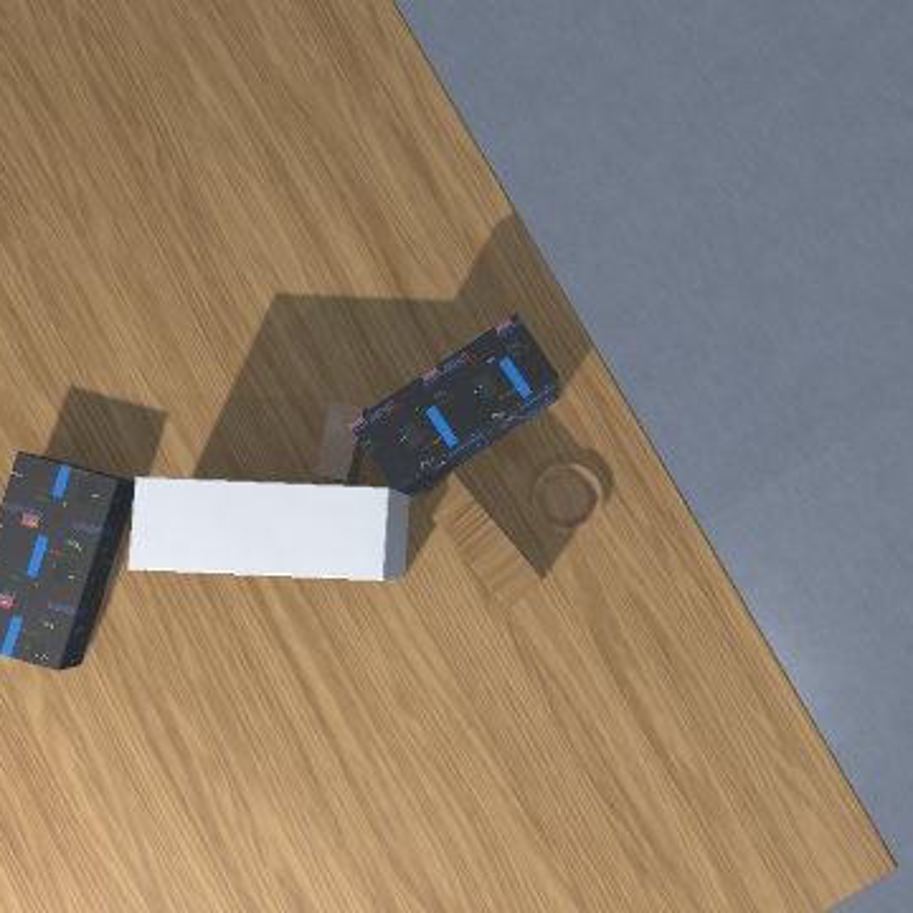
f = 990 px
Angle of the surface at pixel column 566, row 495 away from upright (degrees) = 89
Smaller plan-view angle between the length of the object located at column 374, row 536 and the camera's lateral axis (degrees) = 3
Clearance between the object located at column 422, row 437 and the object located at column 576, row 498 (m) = 0.04
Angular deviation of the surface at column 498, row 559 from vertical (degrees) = 90
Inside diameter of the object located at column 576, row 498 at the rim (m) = 0.04
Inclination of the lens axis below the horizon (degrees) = 82
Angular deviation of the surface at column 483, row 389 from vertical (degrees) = 90
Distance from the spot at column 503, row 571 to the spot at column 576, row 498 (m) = 0.09
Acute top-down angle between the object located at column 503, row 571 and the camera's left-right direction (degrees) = 50
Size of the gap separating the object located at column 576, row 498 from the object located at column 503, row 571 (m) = 0.02
